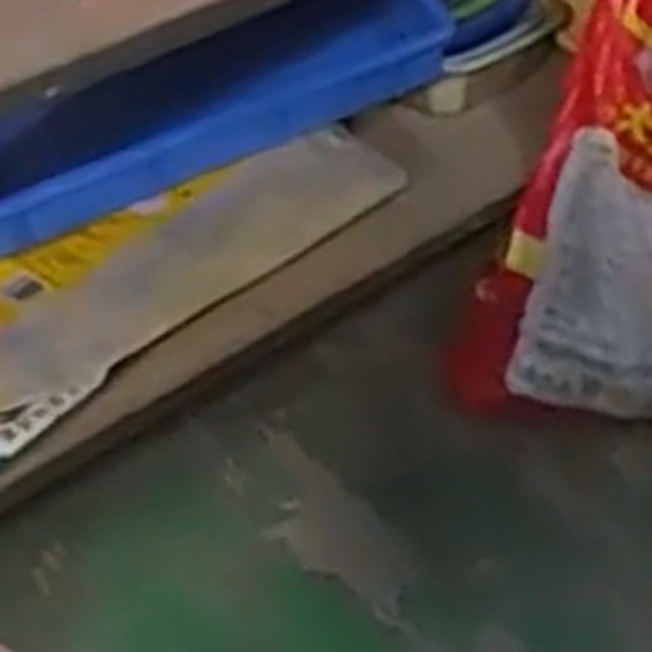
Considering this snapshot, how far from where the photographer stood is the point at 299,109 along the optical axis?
1.44 m

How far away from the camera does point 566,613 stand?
136.9 centimetres

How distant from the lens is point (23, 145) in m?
1.40

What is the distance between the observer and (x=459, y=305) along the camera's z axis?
1594mm

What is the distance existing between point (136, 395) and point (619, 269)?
515mm

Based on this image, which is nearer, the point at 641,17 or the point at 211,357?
the point at 211,357

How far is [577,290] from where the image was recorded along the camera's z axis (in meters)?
1.50

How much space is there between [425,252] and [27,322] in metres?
0.43

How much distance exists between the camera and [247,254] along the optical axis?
1.34 m

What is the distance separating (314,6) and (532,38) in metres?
0.36

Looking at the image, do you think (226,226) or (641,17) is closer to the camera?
(226,226)

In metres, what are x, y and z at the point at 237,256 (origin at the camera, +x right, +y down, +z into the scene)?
(-0.081, -0.064, 1.340)

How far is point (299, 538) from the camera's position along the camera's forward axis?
4.799 feet

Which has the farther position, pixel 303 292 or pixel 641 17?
pixel 641 17

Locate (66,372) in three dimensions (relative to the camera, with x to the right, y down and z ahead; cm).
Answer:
(-21.7, 3.8, 123.7)

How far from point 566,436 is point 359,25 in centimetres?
47.3

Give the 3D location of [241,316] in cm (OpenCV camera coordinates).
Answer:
(-7.8, -1.0, 135.5)

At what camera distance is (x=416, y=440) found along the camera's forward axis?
61.52 inches

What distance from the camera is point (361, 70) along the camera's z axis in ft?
4.67

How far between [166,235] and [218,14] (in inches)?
12.80

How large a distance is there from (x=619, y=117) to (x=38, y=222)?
2.058 ft
